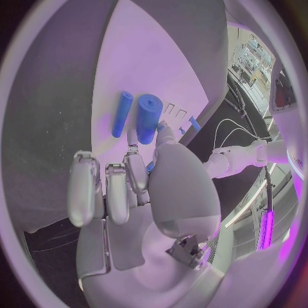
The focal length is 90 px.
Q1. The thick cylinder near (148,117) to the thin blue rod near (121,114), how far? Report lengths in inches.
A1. Approximately 1.3 inches.

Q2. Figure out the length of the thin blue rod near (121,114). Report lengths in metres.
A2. Looks like 0.051 metres.

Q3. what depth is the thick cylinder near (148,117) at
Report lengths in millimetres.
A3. Roughly 107 millimetres from the viewpoint.

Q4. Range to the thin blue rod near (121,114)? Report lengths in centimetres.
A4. It's roughly 9.5 centimetres from the lens.

